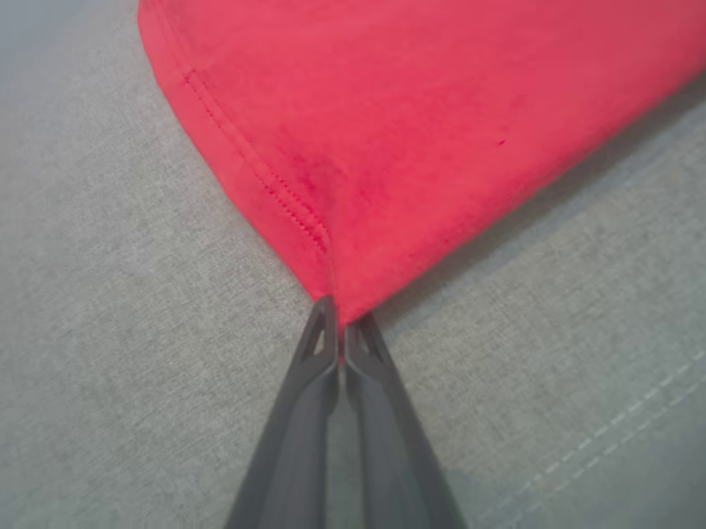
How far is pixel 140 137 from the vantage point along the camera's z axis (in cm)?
15.6

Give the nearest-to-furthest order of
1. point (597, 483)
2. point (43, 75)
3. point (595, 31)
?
1. point (597, 483)
2. point (595, 31)
3. point (43, 75)

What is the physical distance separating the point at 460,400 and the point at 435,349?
0.015m

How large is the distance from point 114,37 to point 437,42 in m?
0.202

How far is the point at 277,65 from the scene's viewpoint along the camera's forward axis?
0.455 ft

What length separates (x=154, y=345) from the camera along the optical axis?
118 millimetres

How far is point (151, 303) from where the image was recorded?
0.404 ft

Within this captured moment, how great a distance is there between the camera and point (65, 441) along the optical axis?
113mm

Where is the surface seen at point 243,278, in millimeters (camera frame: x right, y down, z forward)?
(-36, 5, 120)

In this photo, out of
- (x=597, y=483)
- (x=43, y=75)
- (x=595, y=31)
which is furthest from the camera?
(x=43, y=75)

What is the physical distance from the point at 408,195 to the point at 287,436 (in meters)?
0.073

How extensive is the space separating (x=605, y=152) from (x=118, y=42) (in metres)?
0.255

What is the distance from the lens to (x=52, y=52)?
0.229 meters

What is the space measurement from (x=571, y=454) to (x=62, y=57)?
33.1 centimetres

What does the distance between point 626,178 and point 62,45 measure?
0.327 metres

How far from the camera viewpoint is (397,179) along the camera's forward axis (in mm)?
112

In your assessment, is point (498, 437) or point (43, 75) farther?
point (43, 75)

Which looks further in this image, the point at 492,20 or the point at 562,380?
the point at 492,20

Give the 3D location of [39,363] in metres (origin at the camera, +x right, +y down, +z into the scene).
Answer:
(-0.111, 0.035, 0.124)

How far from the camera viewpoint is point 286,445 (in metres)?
0.061

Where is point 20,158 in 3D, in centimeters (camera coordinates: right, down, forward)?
(-16.9, -5.4, 17.5)

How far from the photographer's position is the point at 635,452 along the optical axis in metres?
0.098

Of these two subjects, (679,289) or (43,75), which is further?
(43,75)
